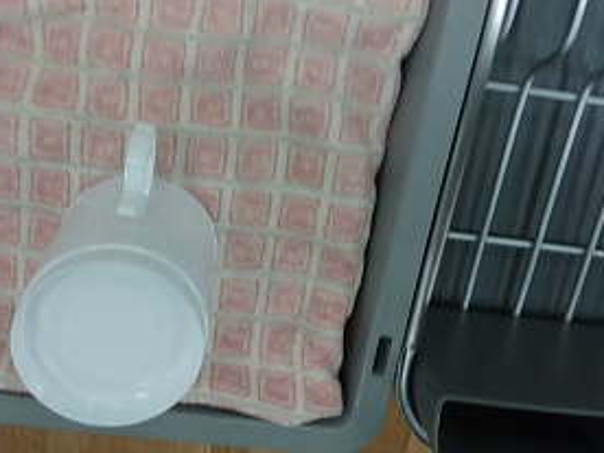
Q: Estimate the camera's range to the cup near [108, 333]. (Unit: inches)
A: 9.2 in or so.
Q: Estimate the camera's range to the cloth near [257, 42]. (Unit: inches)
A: 11.2 in or so.
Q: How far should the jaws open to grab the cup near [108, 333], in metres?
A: About 0.066 m across.
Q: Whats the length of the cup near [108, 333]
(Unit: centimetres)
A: It measures roughly 10.2 cm.
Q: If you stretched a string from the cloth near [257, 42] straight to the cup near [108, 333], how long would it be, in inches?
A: About 5.3 in, straight-line.
